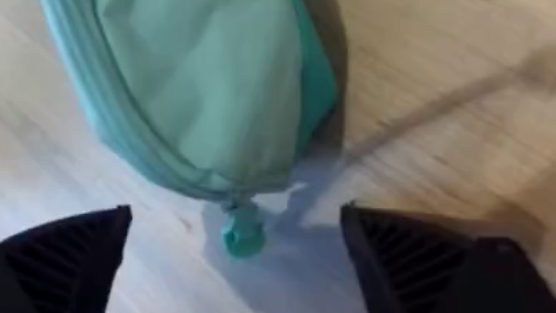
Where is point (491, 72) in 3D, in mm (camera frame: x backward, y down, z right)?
(-183, -29, 73)

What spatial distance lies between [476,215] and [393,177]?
0.107 feet

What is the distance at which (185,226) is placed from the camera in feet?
0.841

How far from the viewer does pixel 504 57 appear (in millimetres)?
181

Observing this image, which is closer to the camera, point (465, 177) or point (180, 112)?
point (180, 112)

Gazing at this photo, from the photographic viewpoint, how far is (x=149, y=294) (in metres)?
0.275

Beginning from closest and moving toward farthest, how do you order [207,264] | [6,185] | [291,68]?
1. [291,68]
2. [207,264]
3. [6,185]

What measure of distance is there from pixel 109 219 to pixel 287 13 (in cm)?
9.4

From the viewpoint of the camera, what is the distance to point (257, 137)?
0.548ft

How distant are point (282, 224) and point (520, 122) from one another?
103 mm

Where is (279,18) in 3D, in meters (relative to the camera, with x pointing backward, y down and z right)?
(-0.173, -0.047, 0.000)

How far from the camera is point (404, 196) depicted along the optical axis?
0.202m

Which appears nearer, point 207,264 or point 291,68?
point 291,68

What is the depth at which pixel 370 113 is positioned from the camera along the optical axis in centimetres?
20.4

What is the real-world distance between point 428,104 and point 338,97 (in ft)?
0.114

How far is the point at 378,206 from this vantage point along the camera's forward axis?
0.207 meters

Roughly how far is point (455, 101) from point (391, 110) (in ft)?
0.076

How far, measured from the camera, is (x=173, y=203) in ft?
0.847

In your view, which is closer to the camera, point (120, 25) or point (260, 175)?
point (120, 25)

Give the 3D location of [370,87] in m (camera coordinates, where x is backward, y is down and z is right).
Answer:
(-0.203, -0.027, 0.036)

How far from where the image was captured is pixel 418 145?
0.197 m

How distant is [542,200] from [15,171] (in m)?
0.296

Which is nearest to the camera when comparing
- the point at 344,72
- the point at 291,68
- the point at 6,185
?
the point at 291,68
